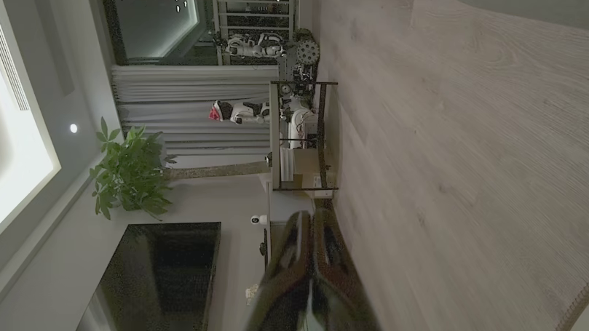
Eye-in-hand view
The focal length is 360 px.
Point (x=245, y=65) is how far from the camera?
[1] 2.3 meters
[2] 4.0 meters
2
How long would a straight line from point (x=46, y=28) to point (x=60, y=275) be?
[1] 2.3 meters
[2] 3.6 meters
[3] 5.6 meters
1
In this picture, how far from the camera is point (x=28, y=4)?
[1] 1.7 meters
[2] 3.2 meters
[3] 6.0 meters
2
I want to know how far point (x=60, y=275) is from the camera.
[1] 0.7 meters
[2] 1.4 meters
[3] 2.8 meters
3
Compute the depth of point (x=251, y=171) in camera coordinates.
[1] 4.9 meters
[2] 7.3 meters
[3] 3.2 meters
3
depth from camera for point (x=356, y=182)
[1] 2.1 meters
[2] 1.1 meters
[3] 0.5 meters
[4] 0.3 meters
1
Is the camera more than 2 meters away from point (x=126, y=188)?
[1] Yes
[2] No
1
